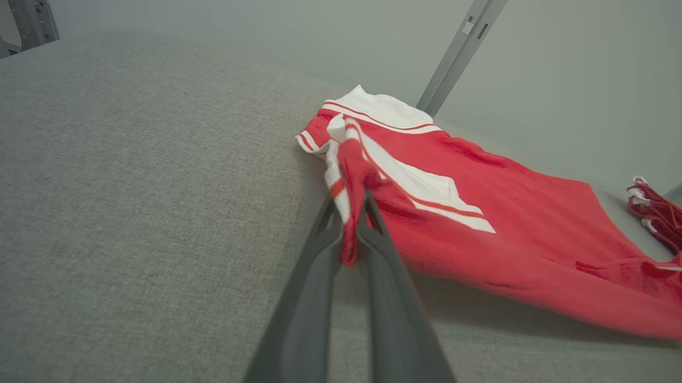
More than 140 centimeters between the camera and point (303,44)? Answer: No
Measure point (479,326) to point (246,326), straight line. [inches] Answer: Approximately 5.7 inches
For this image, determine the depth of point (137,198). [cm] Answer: Approximately 15.1 centimeters
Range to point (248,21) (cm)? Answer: Approximately 55.8 centimeters
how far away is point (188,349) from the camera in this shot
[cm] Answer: Approximately 11.4 centimeters
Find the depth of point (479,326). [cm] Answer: Approximately 16.8 centimeters
